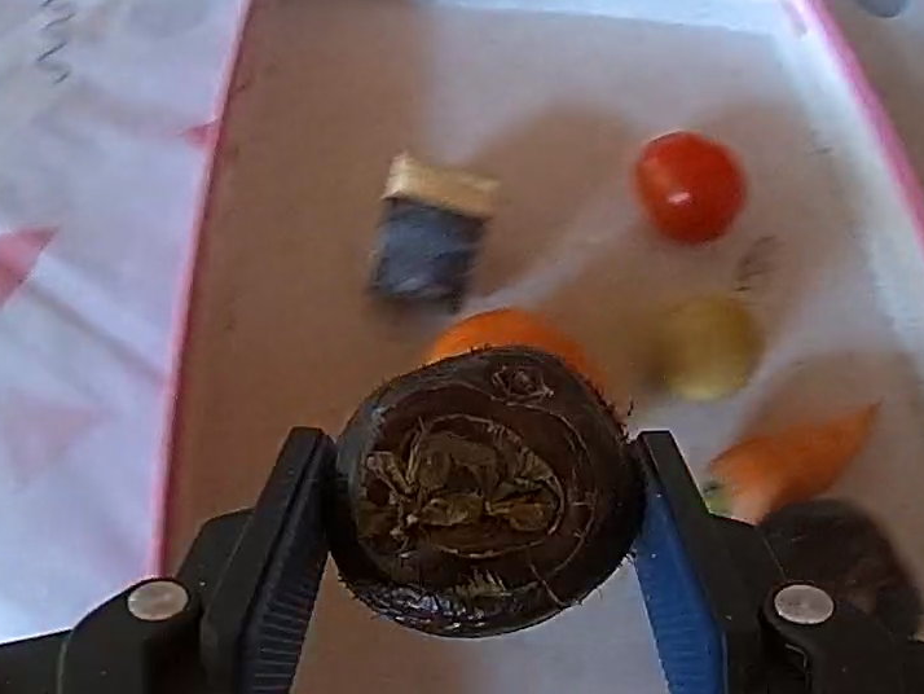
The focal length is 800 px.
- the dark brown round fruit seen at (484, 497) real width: 4 cm
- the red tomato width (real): 3 cm
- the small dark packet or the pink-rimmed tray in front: the small dark packet
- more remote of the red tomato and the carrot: the red tomato
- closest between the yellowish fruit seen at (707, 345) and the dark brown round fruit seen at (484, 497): the dark brown round fruit
